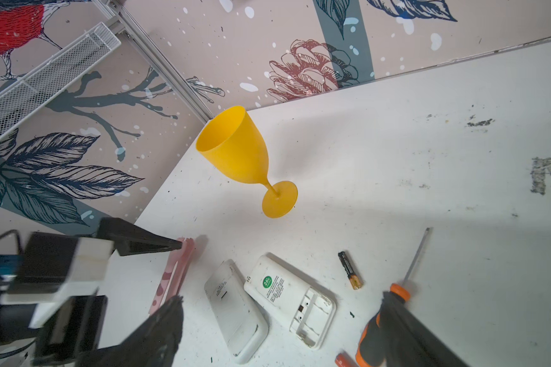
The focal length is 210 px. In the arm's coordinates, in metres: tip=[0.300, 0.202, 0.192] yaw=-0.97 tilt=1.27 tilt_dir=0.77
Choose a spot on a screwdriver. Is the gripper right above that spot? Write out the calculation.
Screwdriver: at (370, 355)
Going straight down, the gripper lands at: (359, 354)
Offset right in the image ≈ 0.010 m
Offset up in the image ≈ -0.001 m
Image right, in the arm's axes = (cos(yaw), sin(yaw)) = (cos(-0.97), sin(-0.97)) = (0.565, -0.825)
Image up, in the arm's axes = (-sin(yaw), cos(yaw)) = (0.825, 0.565)
Move = offset right · image right + offset up · image up = 0.010 · (0.565, -0.825) + (-0.001) · (0.825, 0.565) = (0.005, -0.009) m
Goal = tip + move = (0.300, 0.202) + (0.005, -0.009) = (0.305, 0.193) m
Length of the move = √(0.005² + (-0.009)²) = 0.010 m
Lined up (within 0.02 m)? 0.010 < 0.02, so yes
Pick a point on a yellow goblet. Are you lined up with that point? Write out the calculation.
Yellow goblet: at (231, 143)
Going straight down, the gripper lands at: (359, 354)
Offset right in the image ≈ -0.078 m
Offset up in the image ≈ 0.185 m
Image right, in the arm's axes = (cos(yaw), sin(yaw)) = (cos(-0.97), sin(-0.97)) = (0.565, -0.825)
Image up, in the arm's axes = (-sin(yaw), cos(yaw)) = (0.825, 0.565)
Move = offset right · image right + offset up · image up = -0.078 · (0.565, -0.825) + 0.185 · (0.825, 0.565) = (0.109, 0.169) m
Goal = tip + move = (0.300, 0.202) + (0.109, 0.169) = (0.409, 0.371) m
Length of the move = √(0.109² + 0.169²) = 0.201 m
Lined up (within 0.02 m)? 0.201 ≥ 0.02, so no
